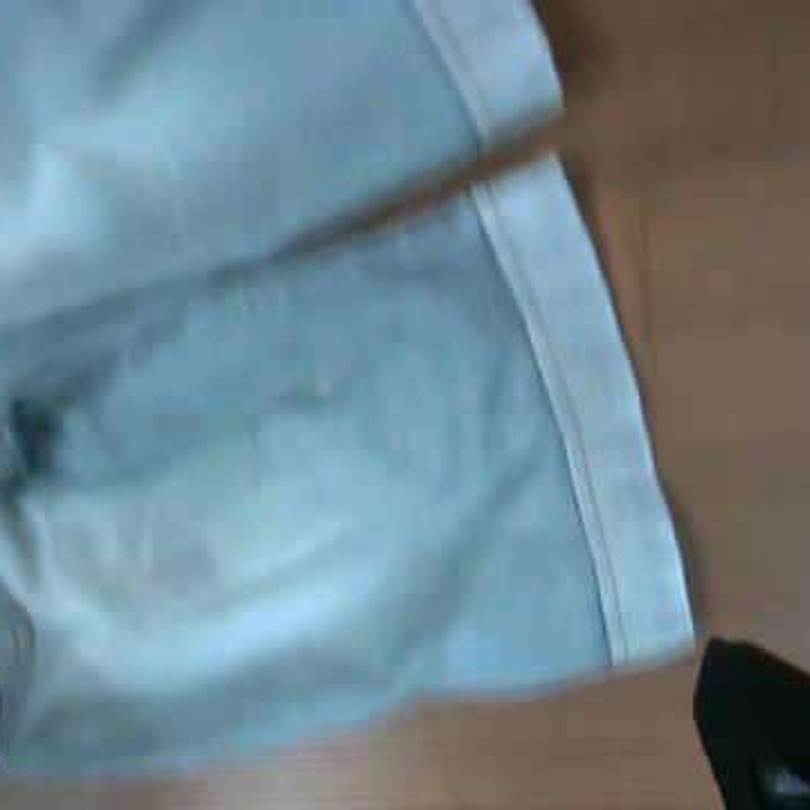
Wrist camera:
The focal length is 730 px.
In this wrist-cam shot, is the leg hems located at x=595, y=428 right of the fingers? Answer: yes
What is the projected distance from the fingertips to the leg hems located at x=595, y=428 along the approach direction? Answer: about 18.9 cm
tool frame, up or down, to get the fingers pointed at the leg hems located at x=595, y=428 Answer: down
